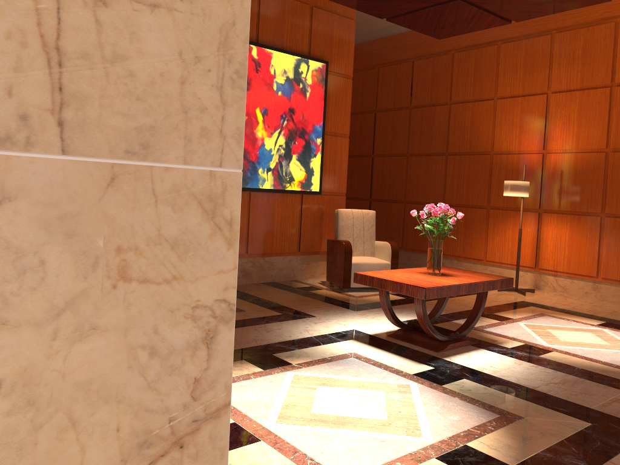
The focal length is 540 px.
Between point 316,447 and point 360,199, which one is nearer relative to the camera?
point 316,447

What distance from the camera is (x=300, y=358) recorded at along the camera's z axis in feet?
12.3

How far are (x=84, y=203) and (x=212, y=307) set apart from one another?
0.25m

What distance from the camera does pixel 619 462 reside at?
246cm

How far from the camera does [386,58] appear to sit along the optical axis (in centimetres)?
955

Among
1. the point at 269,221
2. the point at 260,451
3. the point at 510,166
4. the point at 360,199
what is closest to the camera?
the point at 260,451

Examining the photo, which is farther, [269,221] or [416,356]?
[269,221]

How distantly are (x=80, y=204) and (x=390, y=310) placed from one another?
3.81 meters

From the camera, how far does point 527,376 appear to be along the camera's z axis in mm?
3606

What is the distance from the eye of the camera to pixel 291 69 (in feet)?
21.7

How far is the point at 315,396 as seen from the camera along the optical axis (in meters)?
3.05

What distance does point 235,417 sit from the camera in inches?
107

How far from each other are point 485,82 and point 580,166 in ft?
6.34

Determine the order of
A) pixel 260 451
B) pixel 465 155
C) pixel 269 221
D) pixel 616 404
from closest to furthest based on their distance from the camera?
1. pixel 260 451
2. pixel 616 404
3. pixel 269 221
4. pixel 465 155

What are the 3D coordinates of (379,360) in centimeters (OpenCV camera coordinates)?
(49, 106, 379)

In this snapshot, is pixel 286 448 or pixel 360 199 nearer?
pixel 286 448

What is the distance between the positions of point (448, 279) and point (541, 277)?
374 cm

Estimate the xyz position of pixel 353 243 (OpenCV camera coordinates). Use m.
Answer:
(0.55, 0.41, 6.79)

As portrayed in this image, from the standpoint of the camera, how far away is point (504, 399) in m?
3.17

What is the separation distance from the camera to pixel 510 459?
7.98 feet

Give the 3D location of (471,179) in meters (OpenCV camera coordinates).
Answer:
(2.44, -0.48, 8.13)

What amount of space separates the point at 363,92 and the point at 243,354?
7108 mm

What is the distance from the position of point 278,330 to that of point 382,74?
6.36 metres
